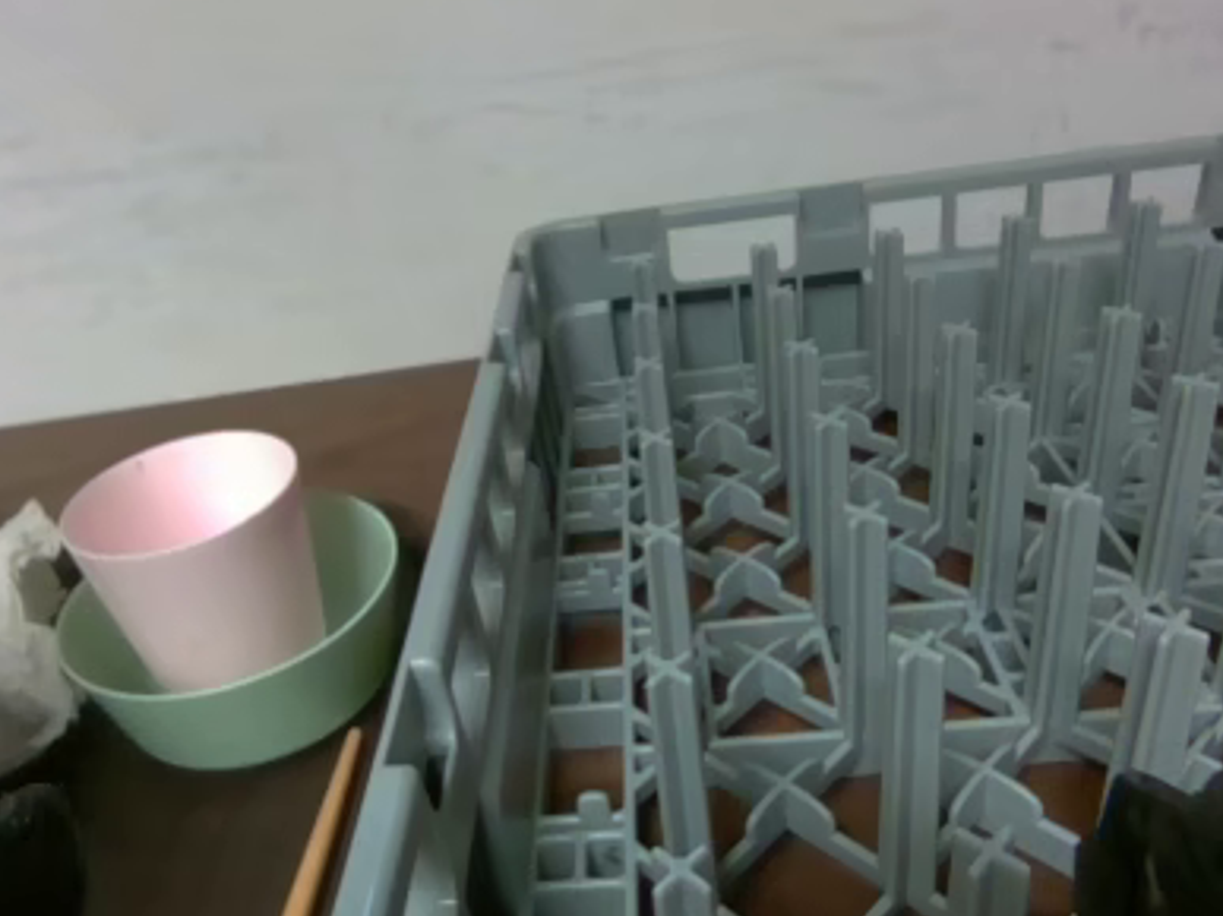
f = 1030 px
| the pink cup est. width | 64 mm. |
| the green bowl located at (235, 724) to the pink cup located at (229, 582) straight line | 45 mm. |
